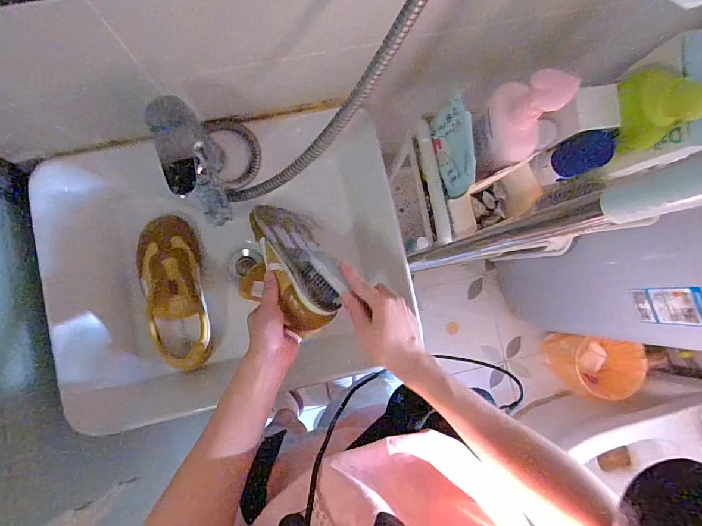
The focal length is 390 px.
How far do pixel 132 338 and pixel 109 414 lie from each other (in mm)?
102

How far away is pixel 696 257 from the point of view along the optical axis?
2.004ft

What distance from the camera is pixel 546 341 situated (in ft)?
3.638

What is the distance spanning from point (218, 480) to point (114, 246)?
1.210 feet

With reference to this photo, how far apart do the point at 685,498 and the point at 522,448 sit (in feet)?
0.416

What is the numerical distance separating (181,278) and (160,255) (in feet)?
0.139

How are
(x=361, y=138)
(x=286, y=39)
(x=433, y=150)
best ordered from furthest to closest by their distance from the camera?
(x=361, y=138) → (x=433, y=150) → (x=286, y=39)

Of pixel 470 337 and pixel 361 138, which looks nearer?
pixel 361 138

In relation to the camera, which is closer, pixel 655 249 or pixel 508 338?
pixel 655 249

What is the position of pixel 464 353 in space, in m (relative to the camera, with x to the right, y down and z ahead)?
(0.346, 0.276, 1.195)

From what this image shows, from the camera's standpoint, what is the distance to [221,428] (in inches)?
14.14

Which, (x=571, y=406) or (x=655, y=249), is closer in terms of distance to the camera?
(x=655, y=249)

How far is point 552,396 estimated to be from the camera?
3.573 ft

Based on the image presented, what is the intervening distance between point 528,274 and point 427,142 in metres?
0.777

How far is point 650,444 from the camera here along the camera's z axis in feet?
2.961

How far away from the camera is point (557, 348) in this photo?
1082 mm

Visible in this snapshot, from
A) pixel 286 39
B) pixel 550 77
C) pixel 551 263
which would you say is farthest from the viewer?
pixel 551 263

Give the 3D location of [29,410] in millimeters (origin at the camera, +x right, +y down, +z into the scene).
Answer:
(-354, 163, 433)

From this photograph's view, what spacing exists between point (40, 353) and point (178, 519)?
30.3cm

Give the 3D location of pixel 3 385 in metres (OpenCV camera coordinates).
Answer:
(-0.369, 0.131, 0.419)

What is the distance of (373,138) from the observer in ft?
1.733

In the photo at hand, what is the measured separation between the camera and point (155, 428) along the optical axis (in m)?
0.519

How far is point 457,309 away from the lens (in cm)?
121.0
